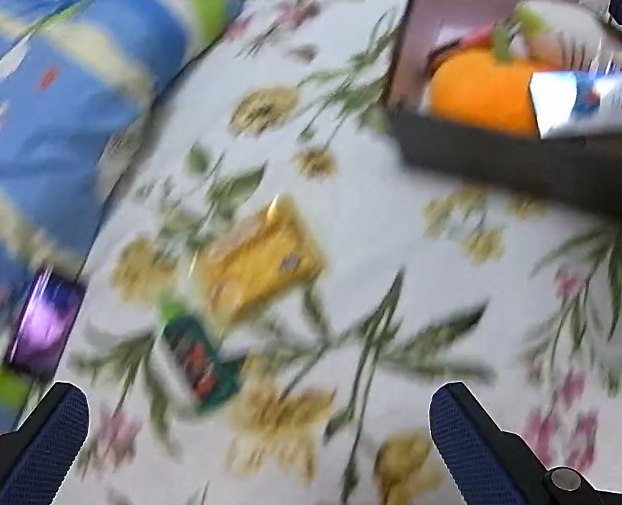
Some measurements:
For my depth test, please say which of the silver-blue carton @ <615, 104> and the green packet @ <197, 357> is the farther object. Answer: As for the silver-blue carton @ <615, 104> and the green packet @ <197, 357>, the farther away is the green packet.
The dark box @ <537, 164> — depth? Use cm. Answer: From the viewpoint of this photo, the dark box @ <537, 164> is 32.9 centimeters away.
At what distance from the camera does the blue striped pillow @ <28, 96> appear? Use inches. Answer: The distance between the lens and the blue striped pillow @ <28, 96> is 18.0 inches.
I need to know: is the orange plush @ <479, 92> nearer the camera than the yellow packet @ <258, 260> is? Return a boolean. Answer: true
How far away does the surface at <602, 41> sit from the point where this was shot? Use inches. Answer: The depth of the surface at <602, 41> is 11.2 inches.
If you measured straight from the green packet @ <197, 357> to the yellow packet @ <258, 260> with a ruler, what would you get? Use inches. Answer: The segment joining the green packet @ <197, 357> and the yellow packet @ <258, 260> has a length of 4.9 inches.
